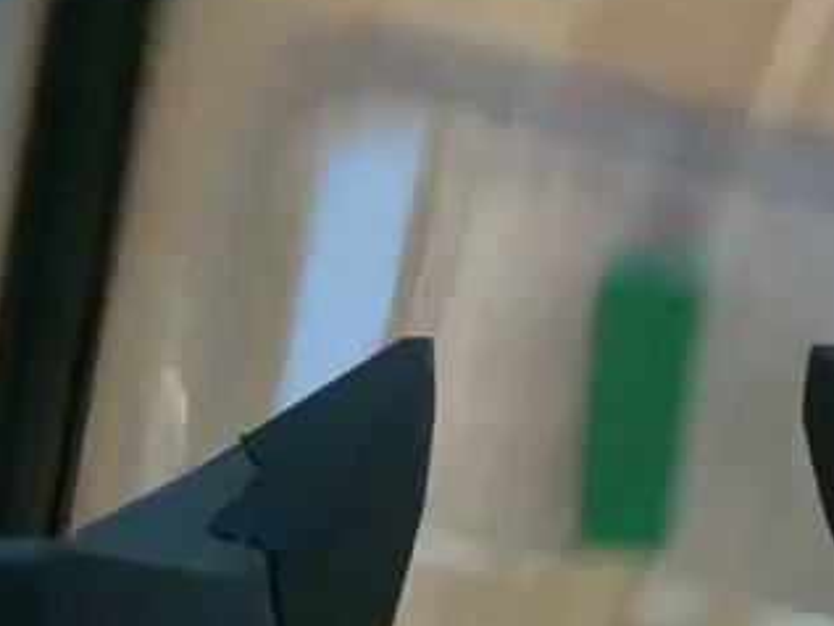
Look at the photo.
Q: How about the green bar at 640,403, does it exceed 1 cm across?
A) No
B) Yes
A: B) Yes
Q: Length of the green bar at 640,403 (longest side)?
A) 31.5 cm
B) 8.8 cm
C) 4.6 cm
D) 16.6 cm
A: B) 8.8 cm
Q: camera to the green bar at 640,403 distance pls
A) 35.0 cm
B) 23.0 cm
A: B) 23.0 cm
